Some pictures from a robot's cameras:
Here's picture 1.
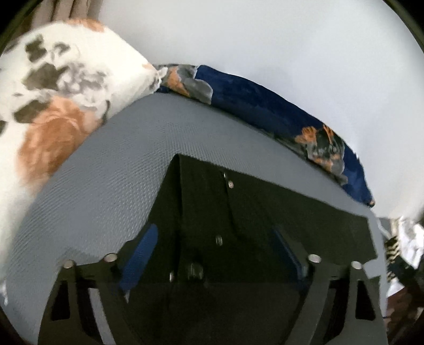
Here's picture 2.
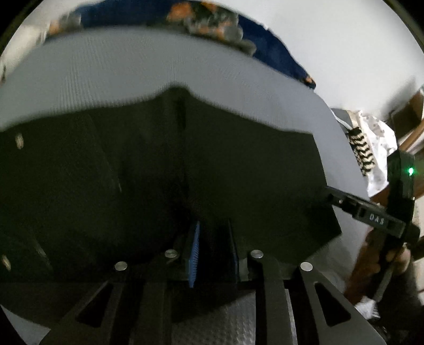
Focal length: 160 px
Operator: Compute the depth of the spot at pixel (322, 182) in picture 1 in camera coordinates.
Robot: 42.0cm.
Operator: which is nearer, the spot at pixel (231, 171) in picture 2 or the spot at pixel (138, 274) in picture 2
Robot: The spot at pixel (138, 274) in picture 2.
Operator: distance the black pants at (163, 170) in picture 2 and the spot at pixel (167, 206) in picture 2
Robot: 3.6cm.
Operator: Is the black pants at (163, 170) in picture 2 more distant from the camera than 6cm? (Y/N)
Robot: Y.
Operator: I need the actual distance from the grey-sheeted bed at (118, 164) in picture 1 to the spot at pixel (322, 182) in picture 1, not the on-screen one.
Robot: 51.8cm.
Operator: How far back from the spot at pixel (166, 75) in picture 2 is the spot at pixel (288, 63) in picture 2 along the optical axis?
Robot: 22.4cm.
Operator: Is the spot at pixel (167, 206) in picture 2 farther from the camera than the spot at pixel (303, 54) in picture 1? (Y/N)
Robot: N.
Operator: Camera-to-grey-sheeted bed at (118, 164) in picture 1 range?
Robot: 21.6cm.
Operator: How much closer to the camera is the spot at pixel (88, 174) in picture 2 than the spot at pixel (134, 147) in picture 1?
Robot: 12.3cm.
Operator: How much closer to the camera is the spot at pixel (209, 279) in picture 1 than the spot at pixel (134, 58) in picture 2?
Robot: 6.7cm.
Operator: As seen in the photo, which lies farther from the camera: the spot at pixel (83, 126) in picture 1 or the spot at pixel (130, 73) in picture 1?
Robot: The spot at pixel (130, 73) in picture 1.
